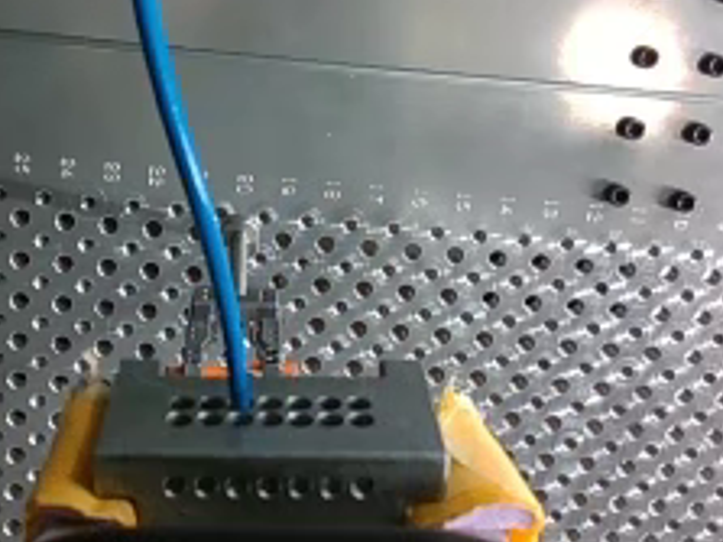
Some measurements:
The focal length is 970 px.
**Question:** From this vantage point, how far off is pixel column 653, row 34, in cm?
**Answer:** about 43.8 cm

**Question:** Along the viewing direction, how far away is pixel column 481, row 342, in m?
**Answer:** about 0.476 m

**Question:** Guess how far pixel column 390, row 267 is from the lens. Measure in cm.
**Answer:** about 45.8 cm

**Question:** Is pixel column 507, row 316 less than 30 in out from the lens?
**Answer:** yep

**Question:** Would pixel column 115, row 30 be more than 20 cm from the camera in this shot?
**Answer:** yep

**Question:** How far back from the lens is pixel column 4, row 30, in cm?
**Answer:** about 40.7 cm

